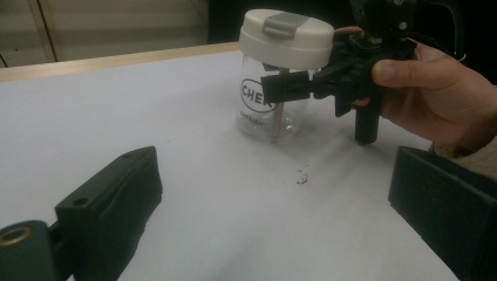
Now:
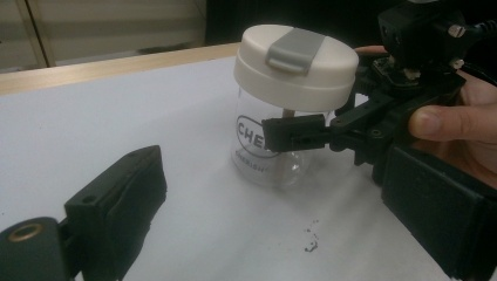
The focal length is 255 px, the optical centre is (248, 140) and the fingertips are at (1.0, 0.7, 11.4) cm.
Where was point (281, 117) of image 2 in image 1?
[275, 74]
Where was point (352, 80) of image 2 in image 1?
[330, 45]
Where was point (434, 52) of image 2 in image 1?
[389, 20]
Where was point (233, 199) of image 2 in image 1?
[239, 150]
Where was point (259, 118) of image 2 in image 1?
[259, 77]
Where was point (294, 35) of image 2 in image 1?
[285, 15]
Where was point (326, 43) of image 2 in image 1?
[310, 21]
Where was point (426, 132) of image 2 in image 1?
[384, 79]
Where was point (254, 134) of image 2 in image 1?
[255, 92]
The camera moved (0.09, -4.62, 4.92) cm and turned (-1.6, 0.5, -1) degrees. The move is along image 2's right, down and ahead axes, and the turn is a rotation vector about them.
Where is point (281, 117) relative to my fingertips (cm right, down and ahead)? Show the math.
Same point in image 1: (275, 74)
Lens distortion: small
Without the rotation = (275, 74) rotated by (1.6, -0.5, 1) degrees = (274, 67)
Shift in y = 67 − 117 = -50 px
Pixels from centre = 67 − 140 = -73 px
Depth = (focal length × move down − pixels from centre × move ahead) ÷ shift = (255 × (-4.62) − (-73) × 4.92) ÷ (-50) = (-1178.1 − (-359.16)) ÷ (-50) = -818.94 ÷ (-50) = 16.4 cm
Right of the camera = (x − centre x) × depth ÷ focal length = (281 − 248) × 16.4 ÷ 255 = 2.1 cm
Down from the camera = (y − centre y) × depth ÷ focal length = (117 − 140) × 16.4 ÷ 255 = -1.5 cm
Offset = (right, down, depth) − fingertips = (2.1, -1.5, 16.4) − (1.0, 0.7, 11.4) = (1.1, -2.2, 5.0) cm
Between the fingers? no
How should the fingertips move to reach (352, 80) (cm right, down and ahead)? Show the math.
Same point in image 1: (330, 45)
Lens distortion: small
Without the rotation = (330, 45) rotated by (1.6, -0.5, 1) degrees = (330, 39)
Shift in y = 39 − 80 = -41 px
Pixels from centre = 39 − 140 = -101 px
Depth = (focal length × move down − pixels from centre × move ahead) ÷ shift = (255 × (-4.62) − (-101) × 4.92) ÷ (-41) = (-1178.1 − (-496.92)) ÷ (-41) = -681.18 ÷ (-41) = 16.6 cm
Right of the camera = (x − centre x) × depth ÷ focal length = (352 − 248) × 16.6 ÷ 255 = 6.8 cm
Down from the camera = (y − centre y) × depth ÷ focal length = (80 − 140) × 16.6 ÷ 255 = -3.9 cm
Offset = (right, down, depth) − fingertips = (6.8, -3.9, 16.6) − (1.0, 0.7, 11.4) = (5.8, -4.6, 5.2) cm
Between the fingers? no
